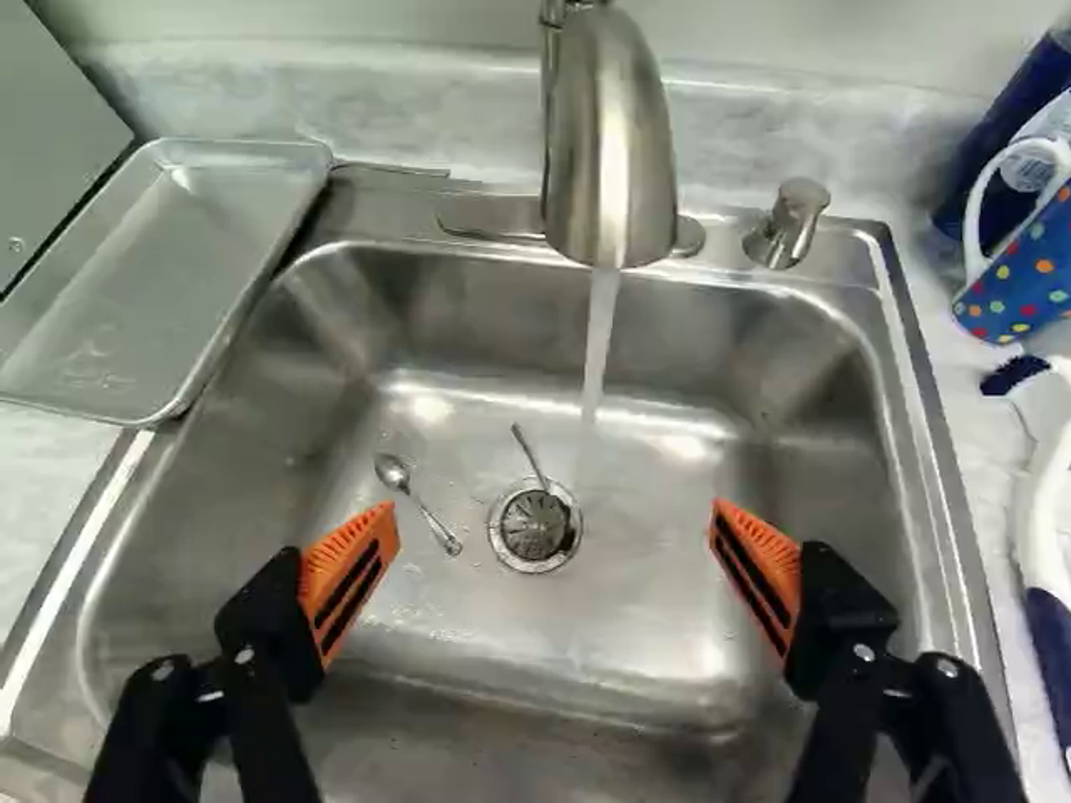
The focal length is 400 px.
The circular drain measures 11.1 centimeters across.
Measured from the camera, the circular drain is 48.4 centimeters away.
